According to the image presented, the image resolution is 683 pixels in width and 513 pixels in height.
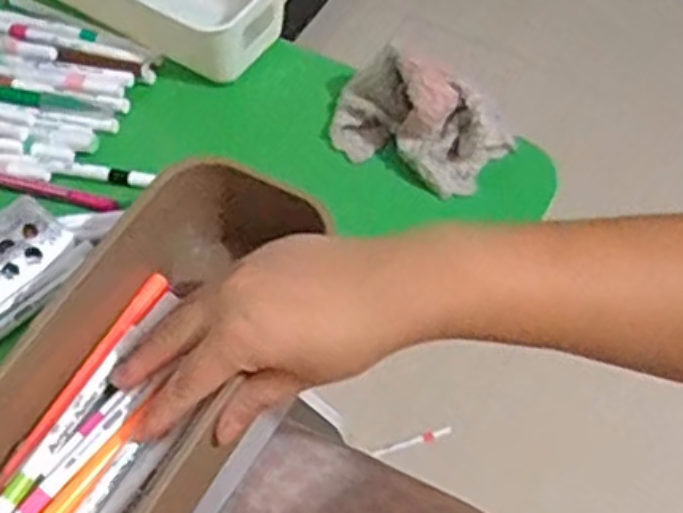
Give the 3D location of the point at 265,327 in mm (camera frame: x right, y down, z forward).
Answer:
(-34, 31, 390)

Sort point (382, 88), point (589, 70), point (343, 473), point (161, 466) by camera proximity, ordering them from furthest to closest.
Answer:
point (589, 70), point (343, 473), point (382, 88), point (161, 466)

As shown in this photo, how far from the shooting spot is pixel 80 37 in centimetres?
62.5

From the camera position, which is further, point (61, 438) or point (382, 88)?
point (382, 88)

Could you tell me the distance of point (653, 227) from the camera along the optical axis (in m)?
0.409

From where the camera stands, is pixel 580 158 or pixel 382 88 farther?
pixel 580 158

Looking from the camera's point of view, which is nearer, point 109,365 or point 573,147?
point 109,365

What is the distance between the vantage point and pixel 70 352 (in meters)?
0.506

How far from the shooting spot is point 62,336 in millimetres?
502

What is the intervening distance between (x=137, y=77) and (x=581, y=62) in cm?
124.7

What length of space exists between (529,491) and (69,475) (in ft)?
3.828

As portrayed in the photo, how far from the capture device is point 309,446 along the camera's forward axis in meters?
0.657

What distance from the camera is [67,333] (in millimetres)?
503

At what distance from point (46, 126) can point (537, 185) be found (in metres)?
0.323

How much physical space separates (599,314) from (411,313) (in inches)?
3.29

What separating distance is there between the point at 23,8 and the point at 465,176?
0.350 meters

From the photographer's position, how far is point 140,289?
1.675 feet

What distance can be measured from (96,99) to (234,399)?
275mm

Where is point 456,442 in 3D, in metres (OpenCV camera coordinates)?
(0.192, 0.311, 1.473)

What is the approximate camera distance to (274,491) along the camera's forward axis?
25.07 inches

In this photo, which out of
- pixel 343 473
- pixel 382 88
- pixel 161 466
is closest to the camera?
pixel 161 466

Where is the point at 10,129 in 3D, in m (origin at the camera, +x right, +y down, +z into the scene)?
(-0.219, -0.083, 0.589)

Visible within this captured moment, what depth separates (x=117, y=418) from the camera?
1.453 feet
